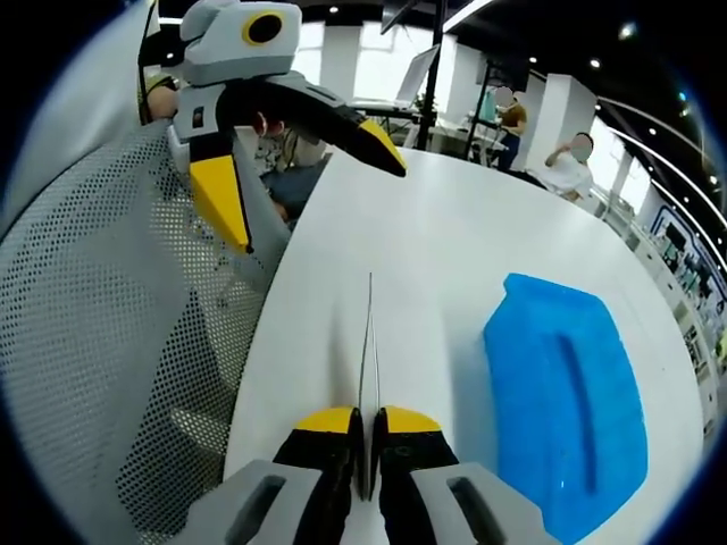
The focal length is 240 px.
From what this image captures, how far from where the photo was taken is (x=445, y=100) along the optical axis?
2.939m

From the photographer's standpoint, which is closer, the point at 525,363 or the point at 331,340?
the point at 525,363

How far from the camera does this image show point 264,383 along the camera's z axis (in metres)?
0.124

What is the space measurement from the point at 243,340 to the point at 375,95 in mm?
4305

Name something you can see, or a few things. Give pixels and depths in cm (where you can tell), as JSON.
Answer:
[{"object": "container", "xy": [568, 397]}, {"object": "tweezers", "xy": [369, 329], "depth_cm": 15.9}, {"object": "grey mesh chair", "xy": [126, 342]}]

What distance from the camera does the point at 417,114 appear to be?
1.861ft

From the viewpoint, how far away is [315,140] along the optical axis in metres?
0.156

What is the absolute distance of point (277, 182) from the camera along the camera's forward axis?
0.824 m

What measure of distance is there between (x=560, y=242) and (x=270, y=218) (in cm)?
44.4

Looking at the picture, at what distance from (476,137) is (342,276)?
2.111 metres

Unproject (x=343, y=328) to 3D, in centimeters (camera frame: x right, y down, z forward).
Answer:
(-1.5, 2.4, 15.7)

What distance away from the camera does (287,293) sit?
0.173 m

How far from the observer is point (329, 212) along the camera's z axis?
0.261 metres

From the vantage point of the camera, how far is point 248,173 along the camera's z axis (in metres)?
0.176

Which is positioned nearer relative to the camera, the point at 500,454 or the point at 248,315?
the point at 500,454

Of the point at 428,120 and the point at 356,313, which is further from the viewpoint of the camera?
the point at 428,120

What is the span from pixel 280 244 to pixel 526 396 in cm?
23.1

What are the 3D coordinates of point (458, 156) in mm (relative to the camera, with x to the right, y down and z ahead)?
(971, -1433, 2103)
